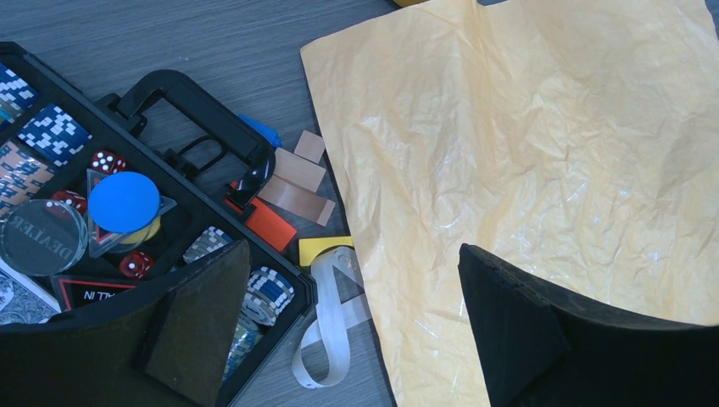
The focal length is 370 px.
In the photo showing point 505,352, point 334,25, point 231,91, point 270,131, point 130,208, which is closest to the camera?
point 505,352

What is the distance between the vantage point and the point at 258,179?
0.31 metres

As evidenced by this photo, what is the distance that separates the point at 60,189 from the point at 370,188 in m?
0.25

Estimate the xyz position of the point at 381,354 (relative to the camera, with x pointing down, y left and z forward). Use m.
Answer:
(0.138, -0.021, 0.336)

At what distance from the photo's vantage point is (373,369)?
1.159 ft

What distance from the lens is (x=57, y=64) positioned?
34.4 centimetres

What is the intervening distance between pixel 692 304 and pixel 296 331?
433 mm

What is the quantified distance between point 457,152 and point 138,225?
288 millimetres

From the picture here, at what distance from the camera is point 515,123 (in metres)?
0.40

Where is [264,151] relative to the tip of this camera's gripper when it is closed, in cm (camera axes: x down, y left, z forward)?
(-6.4, 7.9, 16.7)

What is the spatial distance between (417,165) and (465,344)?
18.4 cm

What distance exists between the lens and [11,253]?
0.878 ft

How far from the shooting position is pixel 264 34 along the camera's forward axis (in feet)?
1.24

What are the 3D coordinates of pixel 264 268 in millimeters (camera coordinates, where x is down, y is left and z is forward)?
(51, 76, 294)

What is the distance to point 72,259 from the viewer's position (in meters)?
0.27

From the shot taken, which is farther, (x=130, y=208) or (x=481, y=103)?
(x=481, y=103)

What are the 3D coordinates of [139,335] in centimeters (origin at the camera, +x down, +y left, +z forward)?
(2.7, 4.5, 7.5)

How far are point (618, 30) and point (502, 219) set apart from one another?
0.28 m

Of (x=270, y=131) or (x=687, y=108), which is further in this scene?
(x=687, y=108)

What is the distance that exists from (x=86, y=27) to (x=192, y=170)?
0.18m

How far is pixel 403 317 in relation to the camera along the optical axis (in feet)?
1.14

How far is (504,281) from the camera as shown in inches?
4.05

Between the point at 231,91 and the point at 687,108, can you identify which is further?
the point at 687,108

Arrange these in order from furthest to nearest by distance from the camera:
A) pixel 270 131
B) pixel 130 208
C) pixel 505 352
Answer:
pixel 270 131, pixel 130 208, pixel 505 352

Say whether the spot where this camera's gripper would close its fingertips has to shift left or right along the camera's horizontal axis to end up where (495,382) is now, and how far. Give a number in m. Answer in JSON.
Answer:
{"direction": "right", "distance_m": 0.045}

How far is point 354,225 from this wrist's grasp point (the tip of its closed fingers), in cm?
19.2

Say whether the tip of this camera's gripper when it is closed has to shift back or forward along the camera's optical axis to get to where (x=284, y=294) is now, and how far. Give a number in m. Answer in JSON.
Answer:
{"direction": "forward", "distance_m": 0.144}
